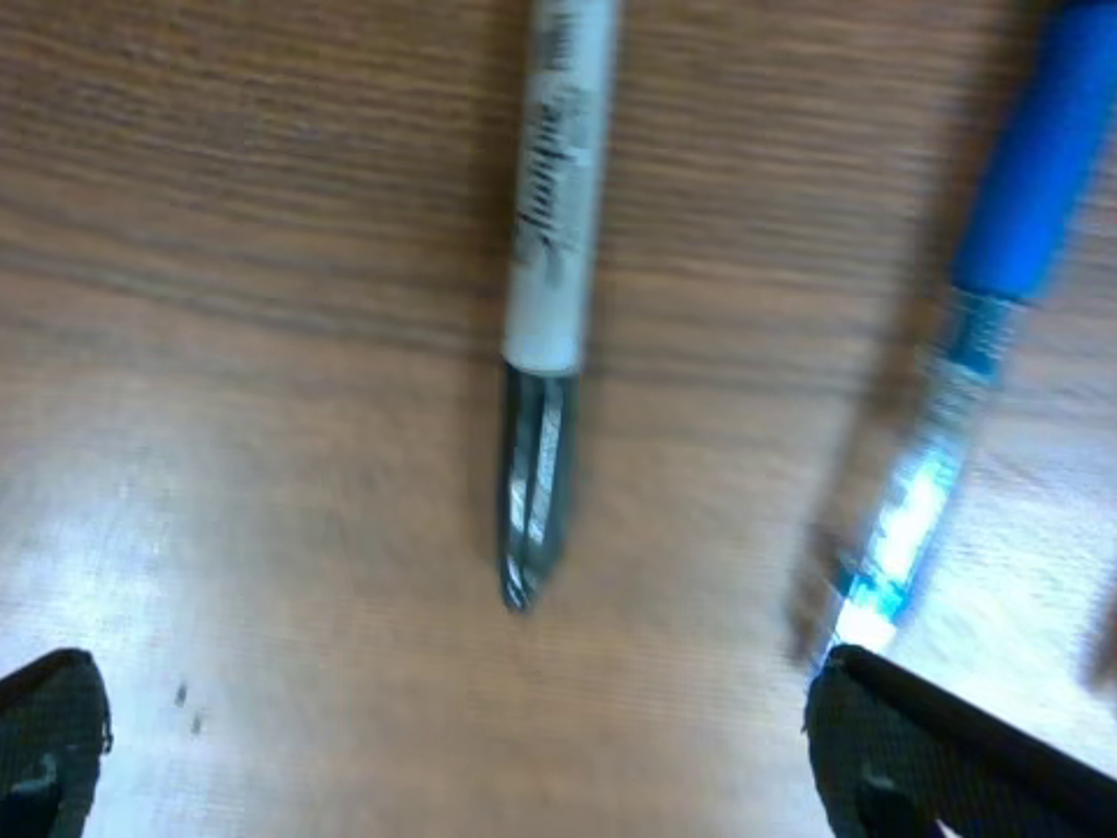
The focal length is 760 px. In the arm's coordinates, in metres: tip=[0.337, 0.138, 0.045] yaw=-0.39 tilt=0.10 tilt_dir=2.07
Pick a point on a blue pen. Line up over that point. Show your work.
Blue pen: at (966, 357)
Going straight down, the gripper lands at: (488, 494)
Gap right in the picture ≈ 0.078 m
Gap up in the picture ≈ 0.032 m
Picture right, in the arm's axes = (cos(yaw), sin(yaw)) = (cos(-0.39), sin(-0.39)) = (0.925, -0.380)
Picture up, in the arm's axes = (-sin(yaw), cos(yaw)) = (0.380, 0.925)
Move = gap right · picture right + gap up · picture up = 0.078 · (0.925, -0.380) + 0.032 · (0.380, 0.925) = (0.084, 0.000) m
Goal = tip + move = (0.337, 0.138) + (0.084, 0.000) = (0.421, 0.138) m
Distance to move = √(0.084² + 0.000²) = 0.084 m
Lined up to begin with (within 0.02 m)? 0.084 ≥ 0.02, so no
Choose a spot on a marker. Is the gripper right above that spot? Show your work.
Marker: at (573, 47)
Going straight down, the gripper lands at: (488, 494)
Gap right in the picture ≈ 0.011 m
Gap up in the picture ≈ 0.076 m
Picture right, in the arm's axes = (cos(yaw), sin(yaw)) = (cos(-0.39), sin(-0.39)) = (0.925, -0.380)
Picture up, in the arm's axes = (-sin(yaw), cos(yaw)) = (0.380, 0.925)
Move = gap right · picture right + gap up · picture up = 0.011 · (0.925, -0.380) + 0.076 · (0.380, 0.925) = (0.039, 0.066) m
Goal = tip + move = (0.337, 0.138) + (0.039, 0.066) = (0.376, 0.204) m
Distance to move = √(0.039² + 0.066²) = 0.077 m
Lined up (within 0.02 m)? 0.077 ≥ 0.02, so no
